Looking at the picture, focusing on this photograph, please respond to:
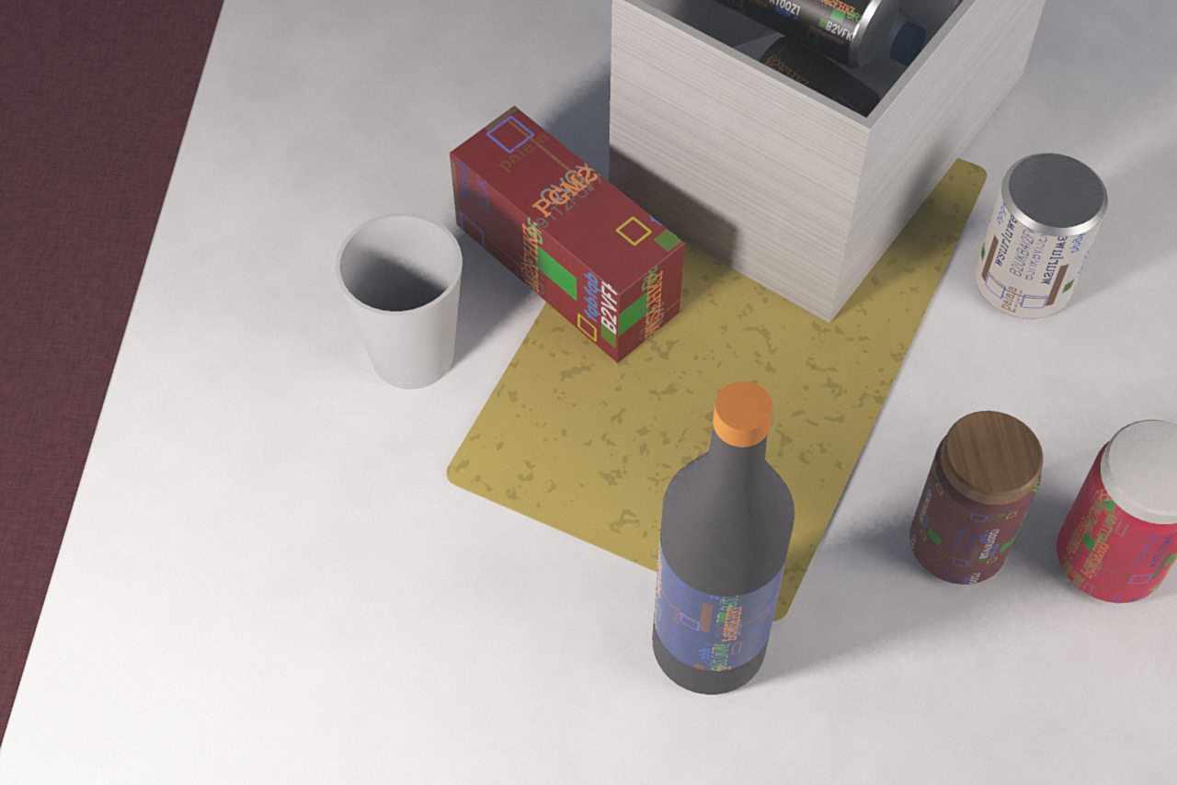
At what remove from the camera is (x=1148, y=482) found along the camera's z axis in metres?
1.100

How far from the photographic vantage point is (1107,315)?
132.0cm

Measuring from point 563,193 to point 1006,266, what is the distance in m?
0.323

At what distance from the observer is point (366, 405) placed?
1.278m

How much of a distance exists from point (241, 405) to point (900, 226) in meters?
0.510

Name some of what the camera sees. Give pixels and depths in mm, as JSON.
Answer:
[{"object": "cup", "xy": [402, 281], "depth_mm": 1277}, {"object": "jar", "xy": [976, 496], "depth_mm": 1103}]

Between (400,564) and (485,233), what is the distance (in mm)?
268

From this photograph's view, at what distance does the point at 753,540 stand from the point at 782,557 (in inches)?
1.73

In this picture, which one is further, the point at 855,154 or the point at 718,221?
the point at 718,221

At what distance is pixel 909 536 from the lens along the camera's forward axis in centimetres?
121.5

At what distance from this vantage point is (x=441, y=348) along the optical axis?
1250mm

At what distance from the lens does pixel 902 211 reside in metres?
1.328

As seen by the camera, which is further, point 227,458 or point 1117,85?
point 1117,85

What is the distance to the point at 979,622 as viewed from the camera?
1189mm

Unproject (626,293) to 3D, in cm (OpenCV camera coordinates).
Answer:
(2.6, -6.8, 122.6)

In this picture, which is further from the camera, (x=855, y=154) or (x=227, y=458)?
(x=227, y=458)

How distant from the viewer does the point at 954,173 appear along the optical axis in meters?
1.388

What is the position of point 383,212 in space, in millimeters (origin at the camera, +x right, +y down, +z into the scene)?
(-158, -139, 1369)
